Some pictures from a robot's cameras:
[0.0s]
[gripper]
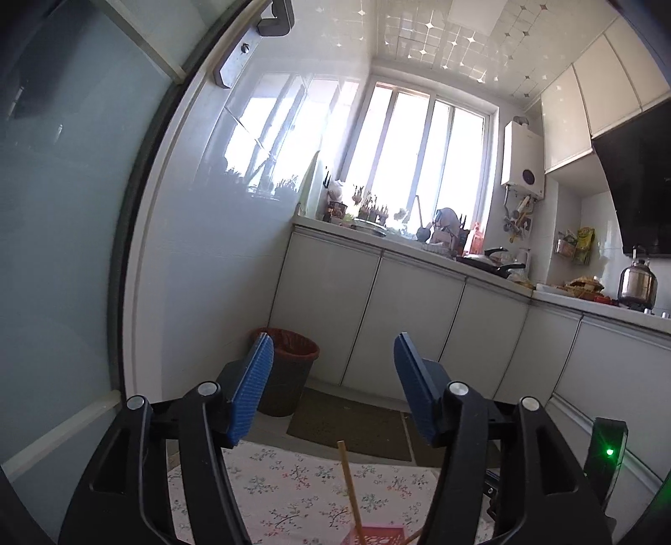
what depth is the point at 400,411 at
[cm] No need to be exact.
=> 114
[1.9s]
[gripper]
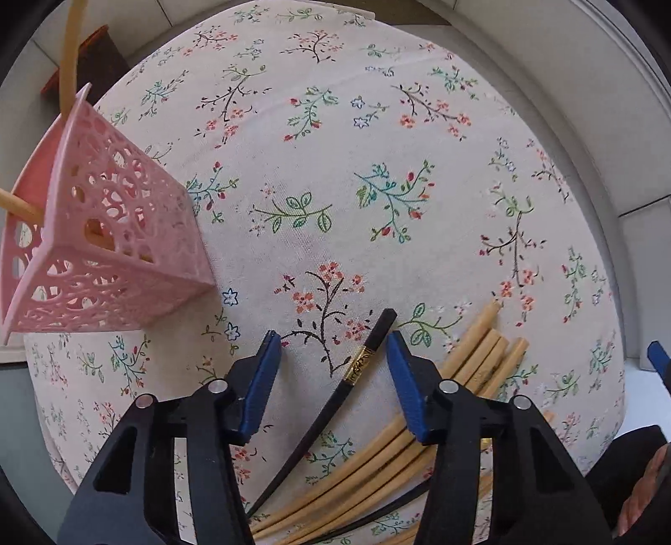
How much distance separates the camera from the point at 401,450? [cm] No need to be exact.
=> 11
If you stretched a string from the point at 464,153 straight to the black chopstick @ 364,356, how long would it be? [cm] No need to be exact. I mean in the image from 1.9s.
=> 14
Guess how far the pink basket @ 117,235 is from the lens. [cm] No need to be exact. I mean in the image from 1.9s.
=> 6
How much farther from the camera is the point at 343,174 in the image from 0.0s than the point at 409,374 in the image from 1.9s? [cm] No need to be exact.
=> 166
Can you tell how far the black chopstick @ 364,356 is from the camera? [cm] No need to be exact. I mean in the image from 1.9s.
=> 12
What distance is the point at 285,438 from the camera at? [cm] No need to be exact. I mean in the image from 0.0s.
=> 78
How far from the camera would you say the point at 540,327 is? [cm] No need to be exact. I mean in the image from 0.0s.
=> 89
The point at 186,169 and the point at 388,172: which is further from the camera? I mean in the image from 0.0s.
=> point at 388,172
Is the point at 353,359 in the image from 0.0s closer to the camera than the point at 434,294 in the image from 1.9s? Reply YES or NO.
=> NO
